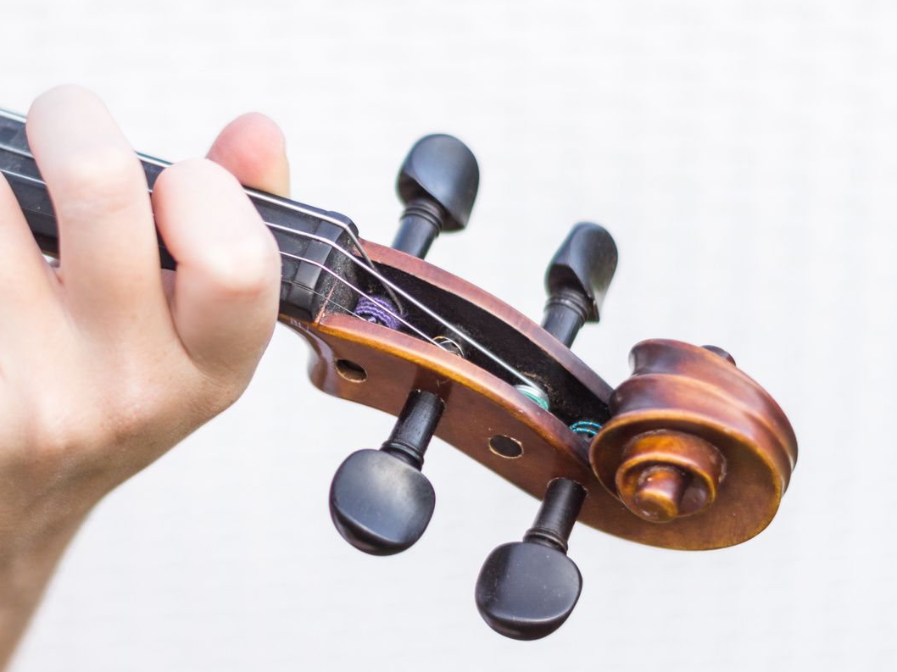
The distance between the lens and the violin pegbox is 25.5 centimeters.
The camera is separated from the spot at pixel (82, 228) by 22.5 centimeters.
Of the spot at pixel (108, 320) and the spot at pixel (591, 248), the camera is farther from the spot at pixel (591, 248).
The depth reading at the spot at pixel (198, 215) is 22.6 centimeters.
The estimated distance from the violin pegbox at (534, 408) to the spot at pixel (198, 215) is 8.3 centimeters.
